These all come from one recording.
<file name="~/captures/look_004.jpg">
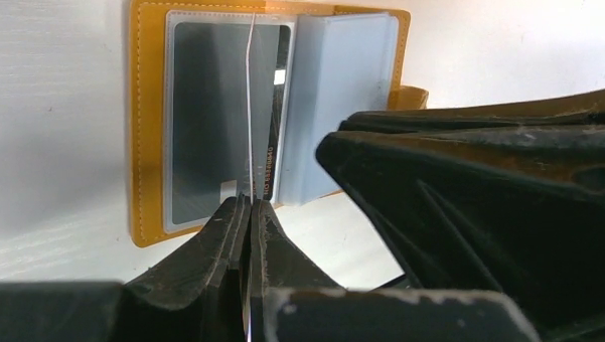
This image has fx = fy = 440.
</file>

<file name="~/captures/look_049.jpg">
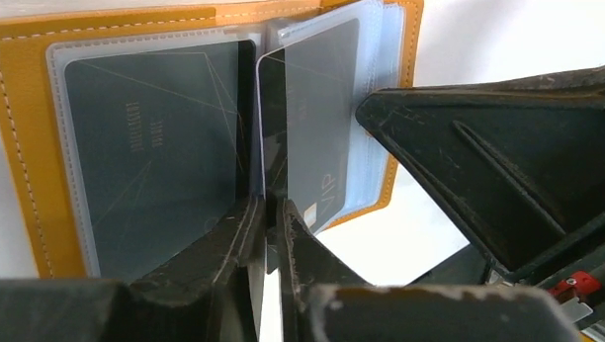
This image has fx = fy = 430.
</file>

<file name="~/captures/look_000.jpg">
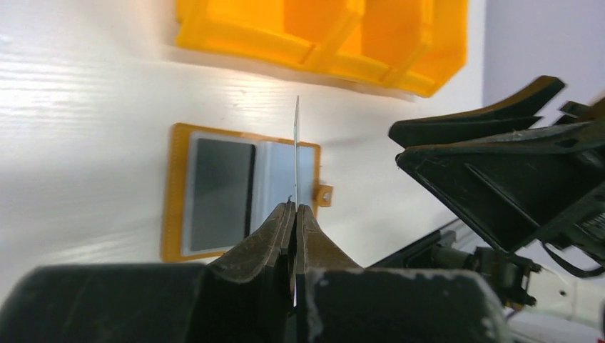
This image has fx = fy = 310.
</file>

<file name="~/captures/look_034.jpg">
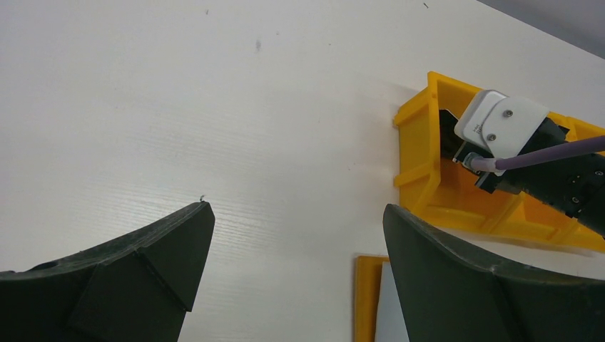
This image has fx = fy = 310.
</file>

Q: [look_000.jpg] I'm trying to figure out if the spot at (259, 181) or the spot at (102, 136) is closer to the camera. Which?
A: the spot at (102, 136)
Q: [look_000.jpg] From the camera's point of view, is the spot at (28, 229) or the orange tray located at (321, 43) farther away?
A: the orange tray located at (321, 43)
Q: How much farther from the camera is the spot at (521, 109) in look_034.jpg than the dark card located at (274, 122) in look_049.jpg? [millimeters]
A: 75 mm
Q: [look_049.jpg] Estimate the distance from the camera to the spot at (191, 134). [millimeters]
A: approx. 128 mm
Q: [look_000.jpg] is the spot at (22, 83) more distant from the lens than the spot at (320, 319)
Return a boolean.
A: true
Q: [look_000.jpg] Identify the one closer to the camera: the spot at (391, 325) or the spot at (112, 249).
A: the spot at (391, 325)
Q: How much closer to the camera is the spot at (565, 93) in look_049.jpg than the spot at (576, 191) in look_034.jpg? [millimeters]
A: 116 mm
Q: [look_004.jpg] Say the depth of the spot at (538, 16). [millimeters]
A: approx. 342 mm
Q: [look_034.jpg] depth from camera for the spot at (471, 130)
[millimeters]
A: approx. 234 mm
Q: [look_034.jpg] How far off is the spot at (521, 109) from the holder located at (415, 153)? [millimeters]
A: approx. 150 mm
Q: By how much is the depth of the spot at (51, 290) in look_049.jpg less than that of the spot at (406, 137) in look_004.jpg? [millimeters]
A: 101 mm
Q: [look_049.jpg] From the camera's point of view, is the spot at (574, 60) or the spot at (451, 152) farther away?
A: the spot at (574, 60)
